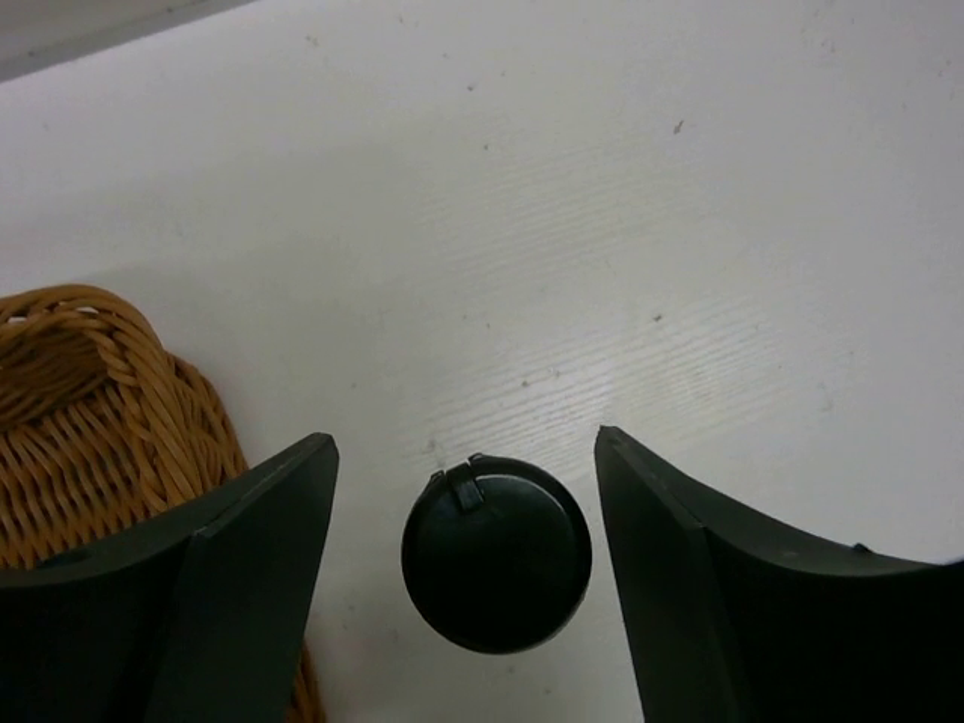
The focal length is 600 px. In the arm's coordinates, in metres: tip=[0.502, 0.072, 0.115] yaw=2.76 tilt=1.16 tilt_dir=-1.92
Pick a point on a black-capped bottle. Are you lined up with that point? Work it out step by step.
Black-capped bottle: at (496, 553)
Going straight down, the gripper lands at: (490, 479)
Offset right in the picture ≈ 0.009 m
Offset up in the picture ≈ -0.026 m
Picture right, in the arm's axes = (cos(yaw), sin(yaw)) = (cos(2.76), sin(2.76)) = (-0.928, 0.372)
Picture up, in the arm's axes = (-sin(yaw), cos(yaw)) = (-0.372, -0.928)
Move = offset right · picture right + offset up · picture up = 0.009 · (-0.928, 0.372) + (-0.026) · (-0.372, -0.928) = (0.001, 0.027) m
Goal = tip + move = (0.502, 0.072) + (0.001, 0.027) = (0.503, 0.099) m
Distance to move = √(0.001² + 0.027²) = 0.027 m
Lined up (within 0.02 m)? 0.027 ≥ 0.02, so no
